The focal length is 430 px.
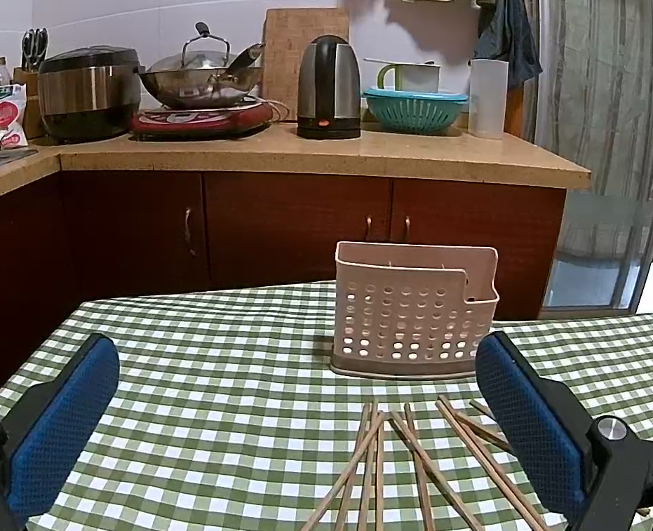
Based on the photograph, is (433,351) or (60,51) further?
(60,51)

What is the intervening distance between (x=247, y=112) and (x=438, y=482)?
84.9 centimetres

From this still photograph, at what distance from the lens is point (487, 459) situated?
1.226 feet

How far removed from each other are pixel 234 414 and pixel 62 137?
2.835 feet

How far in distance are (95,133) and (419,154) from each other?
76.5 cm

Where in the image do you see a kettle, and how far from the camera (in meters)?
(328,87), 0.863 meters

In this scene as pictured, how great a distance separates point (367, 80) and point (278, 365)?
32.97 inches

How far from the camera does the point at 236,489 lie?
1.120 ft

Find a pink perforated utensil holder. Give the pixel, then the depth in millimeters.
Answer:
(412,311), 458 millimeters

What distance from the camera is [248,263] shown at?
0.880 metres

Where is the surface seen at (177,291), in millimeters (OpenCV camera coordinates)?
(-328, 62, 921)

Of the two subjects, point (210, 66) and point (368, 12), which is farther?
point (368, 12)

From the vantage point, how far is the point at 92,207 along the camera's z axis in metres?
0.851

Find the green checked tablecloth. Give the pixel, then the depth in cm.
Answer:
(193, 395), 45.1 cm

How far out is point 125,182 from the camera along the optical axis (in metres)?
0.822

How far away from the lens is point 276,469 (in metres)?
0.370

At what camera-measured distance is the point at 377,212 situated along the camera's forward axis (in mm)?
817

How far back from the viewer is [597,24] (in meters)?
1.284

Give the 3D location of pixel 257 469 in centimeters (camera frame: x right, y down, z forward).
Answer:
(-6.0, 19.1, 36.6)

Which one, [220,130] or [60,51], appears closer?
[220,130]
